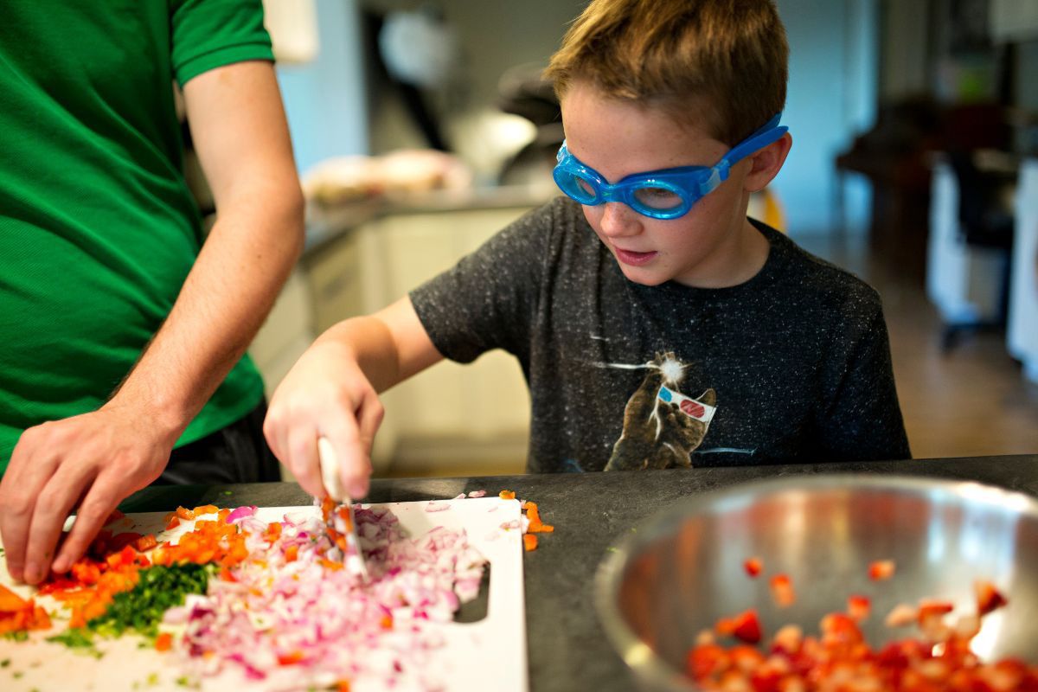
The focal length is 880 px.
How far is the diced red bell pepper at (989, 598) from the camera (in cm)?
64.6
